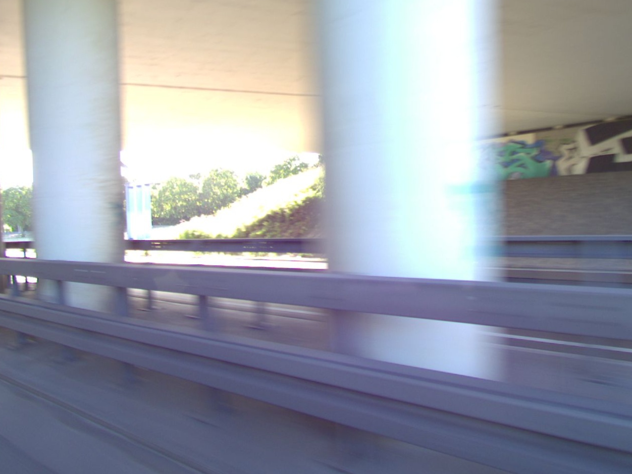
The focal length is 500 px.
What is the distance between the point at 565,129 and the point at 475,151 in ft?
14.6

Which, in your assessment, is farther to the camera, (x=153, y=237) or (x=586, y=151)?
(x=586, y=151)

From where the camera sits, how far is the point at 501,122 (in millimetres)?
23891

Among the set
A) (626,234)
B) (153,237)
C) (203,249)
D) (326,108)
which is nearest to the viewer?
(326,108)

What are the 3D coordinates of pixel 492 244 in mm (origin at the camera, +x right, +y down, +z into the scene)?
(7540, 317, 21819)

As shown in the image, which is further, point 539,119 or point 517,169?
point 517,169

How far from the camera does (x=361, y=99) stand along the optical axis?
3.25 m

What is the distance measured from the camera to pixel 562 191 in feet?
75.3

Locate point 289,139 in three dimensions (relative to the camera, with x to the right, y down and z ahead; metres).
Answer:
(-1.37, -4.78, 25.40)

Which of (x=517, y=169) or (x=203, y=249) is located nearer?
(x=203, y=249)

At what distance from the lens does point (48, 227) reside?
256 inches

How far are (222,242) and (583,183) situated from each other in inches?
805

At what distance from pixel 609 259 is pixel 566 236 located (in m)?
17.9

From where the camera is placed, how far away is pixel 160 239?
833cm

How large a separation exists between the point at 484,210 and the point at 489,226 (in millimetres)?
1398

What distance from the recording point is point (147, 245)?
827 cm

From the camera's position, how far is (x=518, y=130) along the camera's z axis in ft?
87.4

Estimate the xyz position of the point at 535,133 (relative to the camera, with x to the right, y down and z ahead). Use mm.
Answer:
(10943, -5068, 25576)

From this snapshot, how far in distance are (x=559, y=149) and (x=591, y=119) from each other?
1.93m

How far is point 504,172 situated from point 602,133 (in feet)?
15.4

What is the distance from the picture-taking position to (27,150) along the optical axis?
6659 mm

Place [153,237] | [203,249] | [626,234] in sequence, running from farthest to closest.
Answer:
[153,237]
[203,249]
[626,234]

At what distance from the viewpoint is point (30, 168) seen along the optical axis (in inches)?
261
